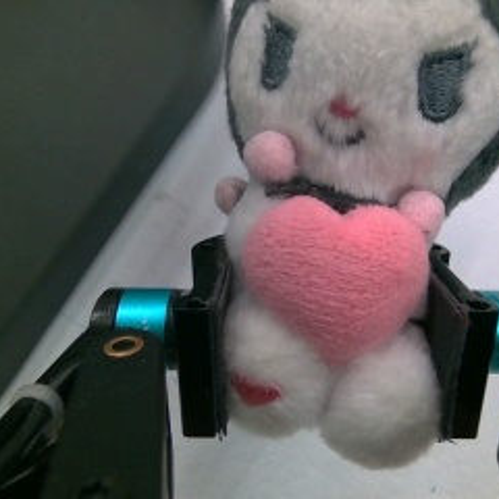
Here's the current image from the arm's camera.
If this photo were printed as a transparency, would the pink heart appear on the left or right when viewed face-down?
left
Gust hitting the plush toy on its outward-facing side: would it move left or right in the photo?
left
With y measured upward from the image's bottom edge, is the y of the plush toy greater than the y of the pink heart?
yes
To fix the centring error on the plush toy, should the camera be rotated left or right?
right
